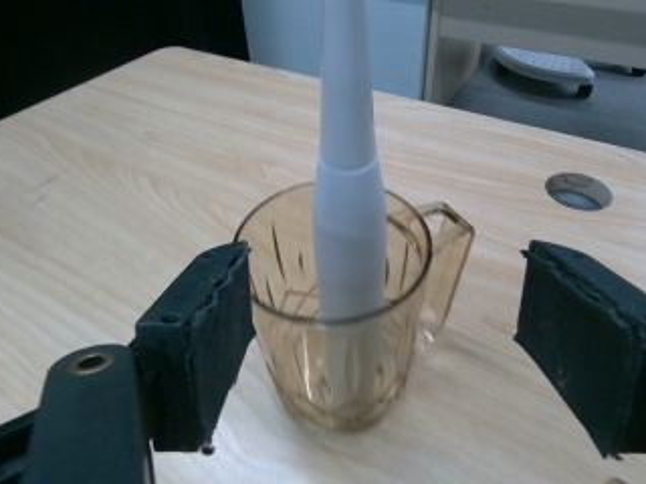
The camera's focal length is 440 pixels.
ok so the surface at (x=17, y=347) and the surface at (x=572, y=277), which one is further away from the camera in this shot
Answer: Comparing how far the surface at (x=17, y=347) and the surface at (x=572, y=277) are from the camera, the farther is the surface at (x=17, y=347).
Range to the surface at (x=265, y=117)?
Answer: Measured from the camera, the surface at (x=265, y=117) is 451 mm away.
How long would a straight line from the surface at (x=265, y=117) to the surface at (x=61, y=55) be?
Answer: The estimated distance from the surface at (x=61, y=55) to the surface at (x=265, y=117) is 1087 mm.
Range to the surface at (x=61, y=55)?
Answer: The distance between the lens and the surface at (x=61, y=55) is 1231 mm.
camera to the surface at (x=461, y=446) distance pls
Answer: The depth of the surface at (x=461, y=446) is 205 mm.
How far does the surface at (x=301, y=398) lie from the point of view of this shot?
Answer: The picture puts the surface at (x=301, y=398) at a depth of 199 mm.
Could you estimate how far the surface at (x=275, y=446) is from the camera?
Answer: The camera sees the surface at (x=275, y=446) at a depth of 214 mm.
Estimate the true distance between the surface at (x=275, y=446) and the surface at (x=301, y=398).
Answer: From the surface at (x=275, y=446) to the surface at (x=301, y=398) it is 35 mm.
